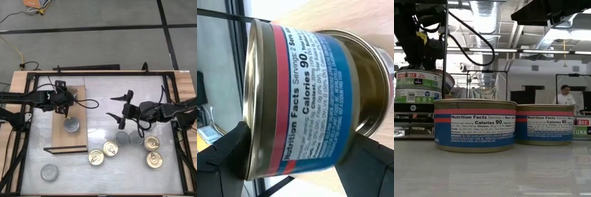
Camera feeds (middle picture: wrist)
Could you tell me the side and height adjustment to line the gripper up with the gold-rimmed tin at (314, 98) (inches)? 0.3 in to the right; 1.3 in up.
